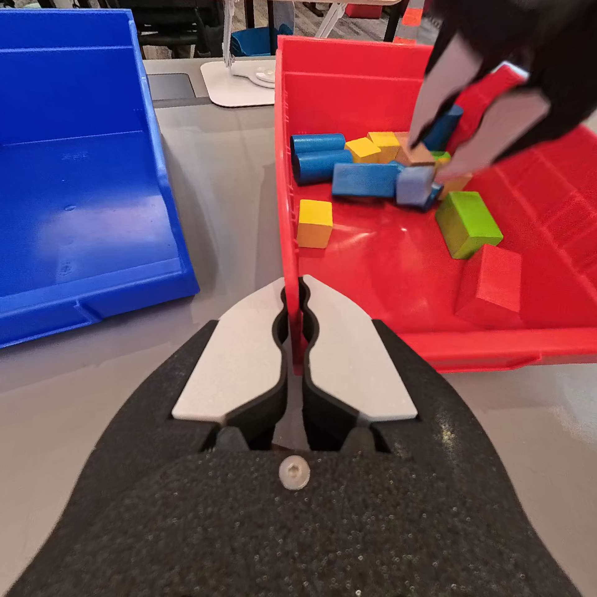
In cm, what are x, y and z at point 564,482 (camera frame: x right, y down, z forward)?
(16.3, 11.3, 15.4)

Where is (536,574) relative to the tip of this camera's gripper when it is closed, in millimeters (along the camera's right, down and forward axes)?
(39, 54, -103)

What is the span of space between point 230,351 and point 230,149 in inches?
12.45

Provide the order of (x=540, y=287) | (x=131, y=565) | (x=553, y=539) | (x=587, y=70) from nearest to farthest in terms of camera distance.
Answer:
(x=131, y=565) < (x=587, y=70) < (x=553, y=539) < (x=540, y=287)

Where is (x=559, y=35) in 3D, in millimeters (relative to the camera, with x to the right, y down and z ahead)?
(123, -124, 118)

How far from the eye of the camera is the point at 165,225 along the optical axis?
9.40 inches

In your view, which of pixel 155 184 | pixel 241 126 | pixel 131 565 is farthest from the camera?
pixel 241 126

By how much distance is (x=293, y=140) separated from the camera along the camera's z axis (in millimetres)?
267

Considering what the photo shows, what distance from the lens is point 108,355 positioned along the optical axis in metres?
0.17

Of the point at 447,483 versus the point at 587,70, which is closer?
the point at 447,483

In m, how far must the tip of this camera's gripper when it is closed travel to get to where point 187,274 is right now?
0.07

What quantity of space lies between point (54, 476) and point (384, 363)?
0.19 m

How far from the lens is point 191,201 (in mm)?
261

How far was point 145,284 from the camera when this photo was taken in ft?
0.50

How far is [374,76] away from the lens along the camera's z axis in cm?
25.9

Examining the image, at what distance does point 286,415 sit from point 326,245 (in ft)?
0.48

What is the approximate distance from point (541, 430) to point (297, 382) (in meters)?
0.17

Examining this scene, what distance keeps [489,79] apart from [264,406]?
13.76 inches

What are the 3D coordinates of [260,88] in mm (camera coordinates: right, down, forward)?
(-61, -337, 402)

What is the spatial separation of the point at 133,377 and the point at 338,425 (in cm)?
15.8

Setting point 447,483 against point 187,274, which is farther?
point 187,274

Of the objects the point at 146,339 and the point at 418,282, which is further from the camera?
the point at 418,282

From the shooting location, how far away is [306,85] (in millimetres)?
260

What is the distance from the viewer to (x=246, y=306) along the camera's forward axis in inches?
4.03

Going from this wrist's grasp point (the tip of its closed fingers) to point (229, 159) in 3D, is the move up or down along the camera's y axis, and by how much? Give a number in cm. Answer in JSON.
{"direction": "up", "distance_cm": 15.9}

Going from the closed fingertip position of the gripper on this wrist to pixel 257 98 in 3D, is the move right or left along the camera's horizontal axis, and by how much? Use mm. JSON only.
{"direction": "left", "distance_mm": 61}

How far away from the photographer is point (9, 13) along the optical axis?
0.22 meters
